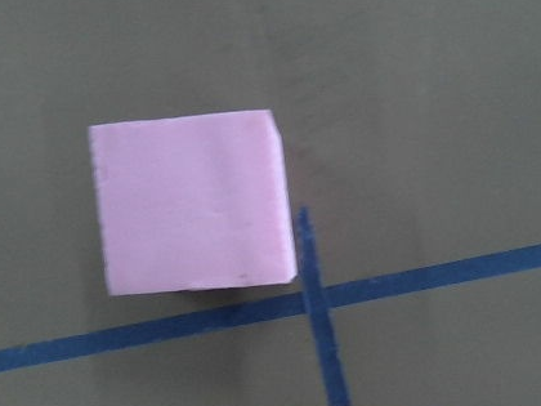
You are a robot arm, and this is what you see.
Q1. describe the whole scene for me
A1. A pink block sits on a plain grey-brown surface, seen from above. Two blue lines, likely tape, cross near its lower right corner. Nothing else is on the surface, and the image is a bit blurry.

Q2. Quick check: how far is the spot at column 168, row 384 from the tape crossing @ column 316, row 298?
A2. About 7.6 cm apart.

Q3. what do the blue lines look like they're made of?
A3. They look like strips of blue tape stuck to the surface.

Q4. Which is closest to the camera between the spot at column 280, row 389 and the spot at column 121, row 124?
A4. The spot at column 121, row 124.

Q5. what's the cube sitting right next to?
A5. It's next to the spot where the two blue lines cross, just above and to the left of it.

